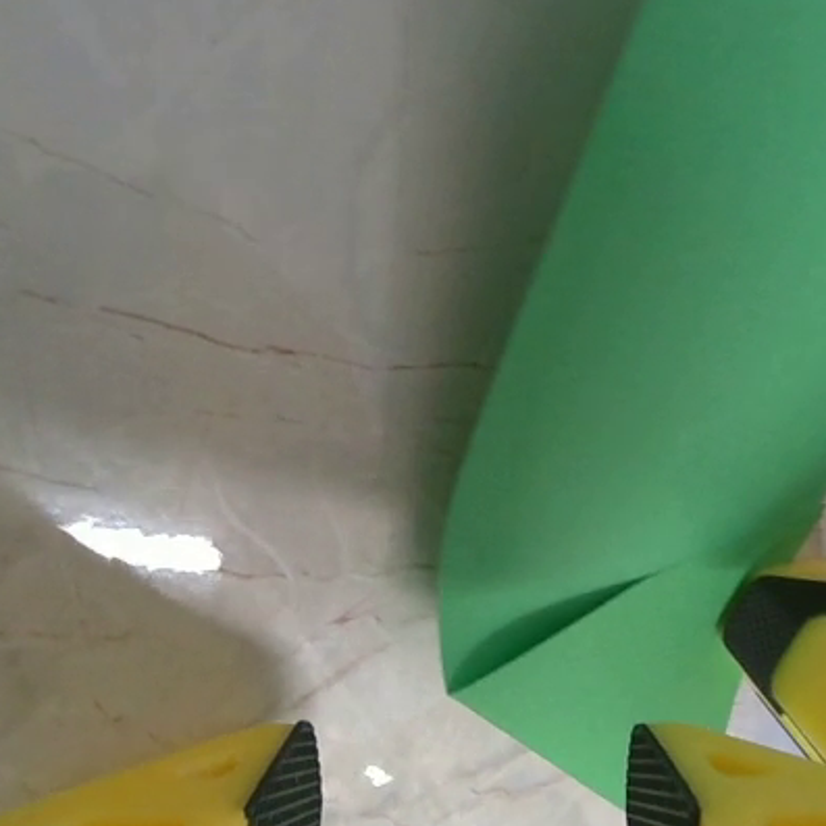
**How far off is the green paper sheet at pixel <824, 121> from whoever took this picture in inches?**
approx. 3.9 in

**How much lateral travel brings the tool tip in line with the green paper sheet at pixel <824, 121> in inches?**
right 1.7 in

